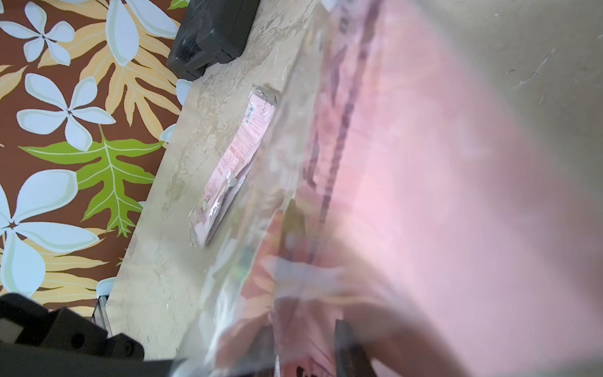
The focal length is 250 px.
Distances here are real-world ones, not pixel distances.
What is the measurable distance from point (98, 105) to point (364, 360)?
703 mm

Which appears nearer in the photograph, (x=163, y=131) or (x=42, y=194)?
(x=42, y=194)

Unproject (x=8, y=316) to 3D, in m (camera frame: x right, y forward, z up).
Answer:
(-0.120, 0.103, -0.049)

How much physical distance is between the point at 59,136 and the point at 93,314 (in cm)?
39.1

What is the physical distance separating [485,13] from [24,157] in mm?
743

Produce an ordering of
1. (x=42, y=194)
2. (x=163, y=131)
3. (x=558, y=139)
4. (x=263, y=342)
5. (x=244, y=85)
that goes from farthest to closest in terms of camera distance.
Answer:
(x=163, y=131) → (x=42, y=194) → (x=244, y=85) → (x=558, y=139) → (x=263, y=342)

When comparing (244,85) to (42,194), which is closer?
(244,85)

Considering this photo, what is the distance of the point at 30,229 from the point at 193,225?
15.61 inches

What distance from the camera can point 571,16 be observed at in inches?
6.34

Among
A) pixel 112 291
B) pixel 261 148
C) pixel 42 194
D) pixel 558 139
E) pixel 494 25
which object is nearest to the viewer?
pixel 558 139

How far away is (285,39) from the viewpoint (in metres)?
0.390

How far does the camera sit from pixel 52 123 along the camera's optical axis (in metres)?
0.512

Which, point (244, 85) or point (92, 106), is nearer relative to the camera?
point (244, 85)

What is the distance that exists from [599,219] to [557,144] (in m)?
0.043

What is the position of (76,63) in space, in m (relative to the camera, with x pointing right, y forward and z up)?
(-0.460, 0.524, 0.238)

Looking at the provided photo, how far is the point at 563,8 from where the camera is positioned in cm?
16.5

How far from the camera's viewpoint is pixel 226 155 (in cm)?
38.8

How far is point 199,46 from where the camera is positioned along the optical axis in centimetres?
47.7

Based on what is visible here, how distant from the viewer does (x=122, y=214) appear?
0.619 m

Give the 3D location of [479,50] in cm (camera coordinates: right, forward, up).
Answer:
(13.4, 19.2, 9.7)

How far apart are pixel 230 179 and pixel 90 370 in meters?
0.272

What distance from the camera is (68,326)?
115mm

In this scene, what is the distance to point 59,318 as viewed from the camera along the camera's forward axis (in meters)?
0.112
